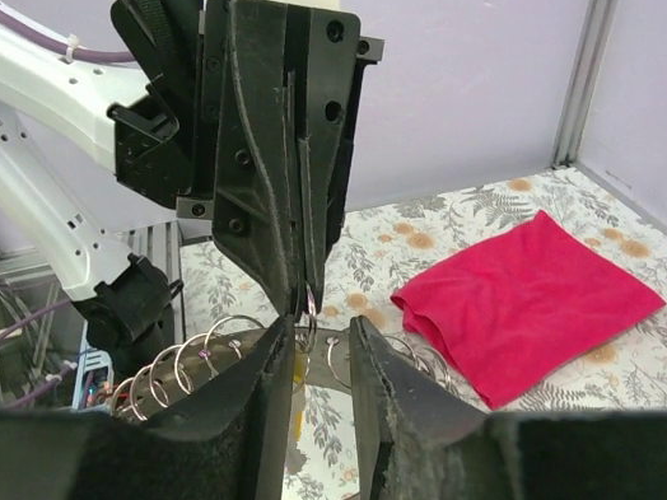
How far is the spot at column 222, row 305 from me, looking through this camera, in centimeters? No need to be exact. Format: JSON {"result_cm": 67}
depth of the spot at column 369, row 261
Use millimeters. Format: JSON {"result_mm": 728}
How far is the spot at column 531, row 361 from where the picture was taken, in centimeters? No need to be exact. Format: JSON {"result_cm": 55}
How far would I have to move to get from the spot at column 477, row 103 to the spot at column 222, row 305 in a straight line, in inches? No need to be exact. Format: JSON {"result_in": 21}
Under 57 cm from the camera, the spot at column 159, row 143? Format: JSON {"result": true}
